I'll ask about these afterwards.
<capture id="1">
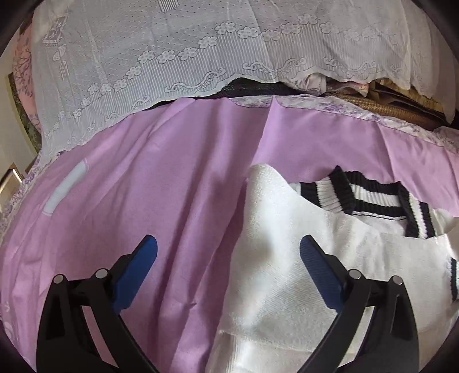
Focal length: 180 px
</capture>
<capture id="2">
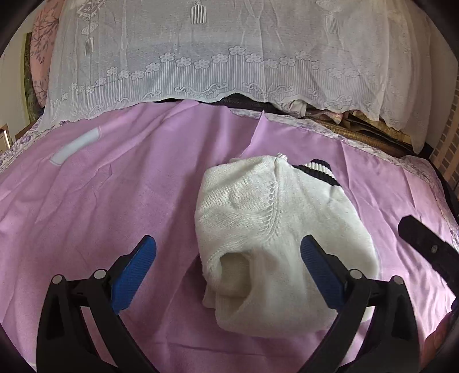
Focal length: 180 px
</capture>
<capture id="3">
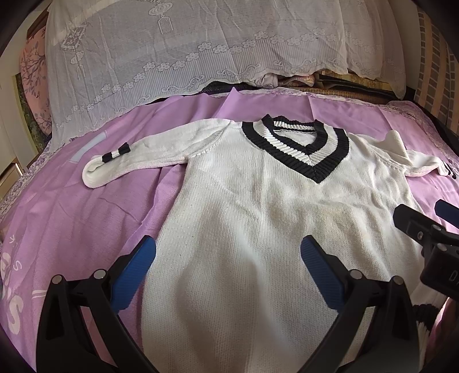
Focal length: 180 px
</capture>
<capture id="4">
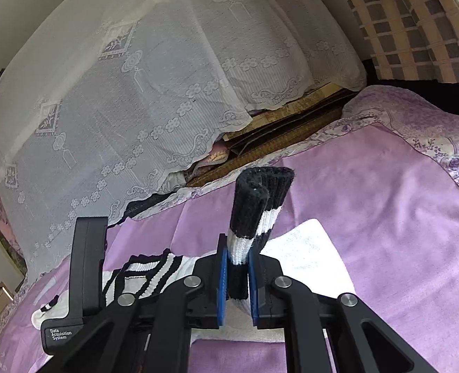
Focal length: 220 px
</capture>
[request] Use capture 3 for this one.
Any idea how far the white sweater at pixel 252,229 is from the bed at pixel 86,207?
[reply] 24.1 centimetres
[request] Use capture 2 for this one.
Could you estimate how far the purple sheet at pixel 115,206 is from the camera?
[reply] 18.6 centimetres
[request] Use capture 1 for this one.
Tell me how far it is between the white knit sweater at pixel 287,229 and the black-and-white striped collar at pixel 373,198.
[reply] 14.0 centimetres
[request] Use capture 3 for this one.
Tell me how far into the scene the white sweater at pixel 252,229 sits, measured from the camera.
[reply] 16.2 centimetres
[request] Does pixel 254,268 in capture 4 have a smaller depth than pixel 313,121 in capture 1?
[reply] yes
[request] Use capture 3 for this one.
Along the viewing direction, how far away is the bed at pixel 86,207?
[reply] 20.4 centimetres
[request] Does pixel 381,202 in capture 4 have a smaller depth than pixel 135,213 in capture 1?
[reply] no
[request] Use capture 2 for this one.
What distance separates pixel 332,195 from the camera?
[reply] 20.4 centimetres
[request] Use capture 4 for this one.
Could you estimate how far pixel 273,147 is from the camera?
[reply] 63.2 centimetres
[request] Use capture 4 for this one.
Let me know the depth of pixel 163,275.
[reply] 33.2 centimetres
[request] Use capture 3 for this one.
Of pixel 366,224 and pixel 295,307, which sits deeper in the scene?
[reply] pixel 366,224
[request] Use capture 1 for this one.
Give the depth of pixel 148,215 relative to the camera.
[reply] 18.6 centimetres
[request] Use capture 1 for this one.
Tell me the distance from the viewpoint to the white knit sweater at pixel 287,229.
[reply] 15.2 centimetres
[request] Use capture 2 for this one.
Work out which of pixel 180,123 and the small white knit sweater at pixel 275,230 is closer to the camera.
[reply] the small white knit sweater at pixel 275,230
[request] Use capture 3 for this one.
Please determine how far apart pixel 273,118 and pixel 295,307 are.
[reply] 37.1 centimetres
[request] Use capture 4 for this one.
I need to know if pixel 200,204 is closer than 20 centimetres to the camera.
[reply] no
